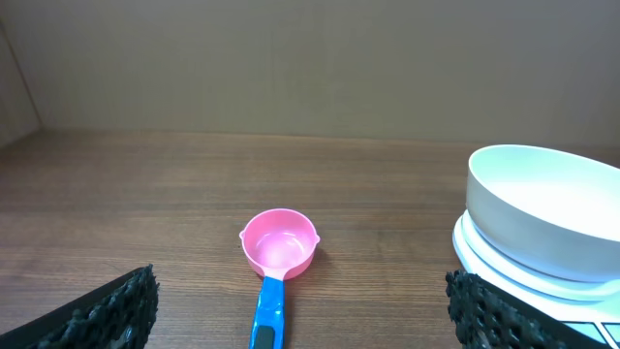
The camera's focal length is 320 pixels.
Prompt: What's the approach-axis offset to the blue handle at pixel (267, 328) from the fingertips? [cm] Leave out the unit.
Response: 9.6

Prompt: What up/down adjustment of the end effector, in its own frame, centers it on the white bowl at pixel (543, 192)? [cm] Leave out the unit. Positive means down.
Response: 10.4

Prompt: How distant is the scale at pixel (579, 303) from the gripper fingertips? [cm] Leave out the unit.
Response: 29.8

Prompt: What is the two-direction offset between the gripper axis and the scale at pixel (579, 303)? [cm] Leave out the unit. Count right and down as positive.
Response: (23.1, 14.4)

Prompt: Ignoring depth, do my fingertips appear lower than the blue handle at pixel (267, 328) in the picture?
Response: no

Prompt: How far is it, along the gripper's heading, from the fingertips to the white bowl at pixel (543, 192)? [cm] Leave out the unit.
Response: 24.4

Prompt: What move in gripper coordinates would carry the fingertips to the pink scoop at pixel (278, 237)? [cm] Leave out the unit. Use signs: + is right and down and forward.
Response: (-3.4, 13.8, 20.6)

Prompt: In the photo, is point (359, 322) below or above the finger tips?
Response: below

